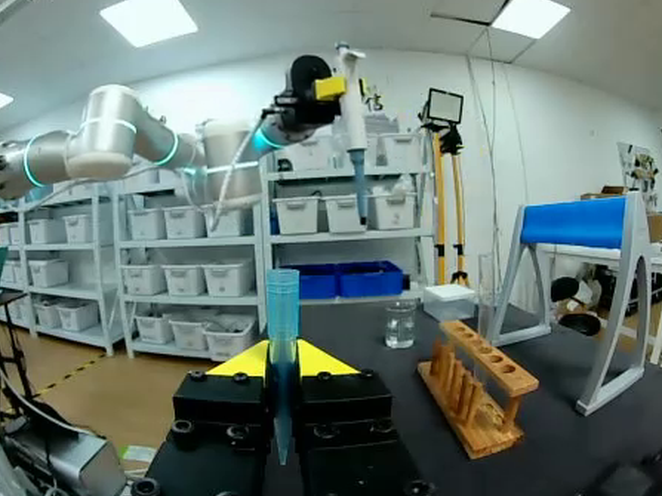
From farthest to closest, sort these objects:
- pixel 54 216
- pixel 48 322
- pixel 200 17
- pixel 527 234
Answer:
pixel 54 216 → pixel 48 322 → pixel 200 17 → pixel 527 234

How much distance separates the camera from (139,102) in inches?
20.03

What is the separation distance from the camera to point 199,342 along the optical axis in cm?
204.6

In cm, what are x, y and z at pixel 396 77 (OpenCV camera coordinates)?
(64.5, -153.2, 252.1)

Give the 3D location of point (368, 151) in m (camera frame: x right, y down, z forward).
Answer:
(0.263, -0.648, 2.051)

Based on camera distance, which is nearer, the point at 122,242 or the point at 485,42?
the point at 122,242

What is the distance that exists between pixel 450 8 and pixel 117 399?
365.9 centimetres

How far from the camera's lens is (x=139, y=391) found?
1580 mm

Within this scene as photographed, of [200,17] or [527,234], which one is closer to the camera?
[527,234]

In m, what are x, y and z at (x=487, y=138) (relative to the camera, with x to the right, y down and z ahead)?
(1.523, -0.994, 2.571)

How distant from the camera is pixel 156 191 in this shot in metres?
2.179

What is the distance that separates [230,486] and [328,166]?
2055mm

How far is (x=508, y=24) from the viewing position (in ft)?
6.049

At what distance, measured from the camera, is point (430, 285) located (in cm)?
232.5

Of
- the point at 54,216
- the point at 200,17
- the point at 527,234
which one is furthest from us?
the point at 54,216

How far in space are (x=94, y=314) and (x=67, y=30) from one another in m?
2.620

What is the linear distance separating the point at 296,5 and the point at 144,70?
1.664m

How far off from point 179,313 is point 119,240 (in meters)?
0.771

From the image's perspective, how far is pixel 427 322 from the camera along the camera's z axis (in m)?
0.754

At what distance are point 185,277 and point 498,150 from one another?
9.610 ft

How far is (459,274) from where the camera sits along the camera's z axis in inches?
84.62

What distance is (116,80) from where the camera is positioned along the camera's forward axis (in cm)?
231.5

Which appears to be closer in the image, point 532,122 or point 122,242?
point 122,242
